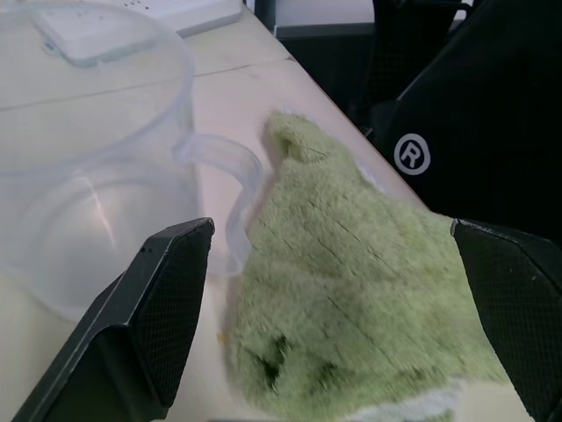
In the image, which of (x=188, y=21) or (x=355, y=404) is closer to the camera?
(x=355, y=404)

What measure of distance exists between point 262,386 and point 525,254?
0.100 m

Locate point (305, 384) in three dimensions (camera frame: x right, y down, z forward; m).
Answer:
(0.010, 0.064, 0.126)

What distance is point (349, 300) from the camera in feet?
0.444

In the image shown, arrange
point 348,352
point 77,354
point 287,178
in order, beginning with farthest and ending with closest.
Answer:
point 287,178 > point 348,352 > point 77,354

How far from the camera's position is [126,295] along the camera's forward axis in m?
0.062

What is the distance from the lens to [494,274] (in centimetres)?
8.0

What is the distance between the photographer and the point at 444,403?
0.138m

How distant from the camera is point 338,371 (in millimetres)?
128

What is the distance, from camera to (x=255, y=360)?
0.128 metres

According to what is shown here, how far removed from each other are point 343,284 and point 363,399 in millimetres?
44

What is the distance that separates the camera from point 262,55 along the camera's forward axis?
0.323m

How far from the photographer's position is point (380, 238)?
0.509ft

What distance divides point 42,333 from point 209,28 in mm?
308

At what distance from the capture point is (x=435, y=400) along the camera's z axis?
0.138 meters

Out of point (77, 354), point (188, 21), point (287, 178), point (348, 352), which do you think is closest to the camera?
point (77, 354)

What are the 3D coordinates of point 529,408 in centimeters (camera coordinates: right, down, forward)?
(5.0, 4.0, 6.9)

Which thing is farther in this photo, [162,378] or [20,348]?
[20,348]

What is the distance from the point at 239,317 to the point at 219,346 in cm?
1.7

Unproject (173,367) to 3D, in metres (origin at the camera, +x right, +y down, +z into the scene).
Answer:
(-0.022, 0.033, 0.071)

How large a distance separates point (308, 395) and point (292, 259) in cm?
5.2

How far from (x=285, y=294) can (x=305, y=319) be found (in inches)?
0.51
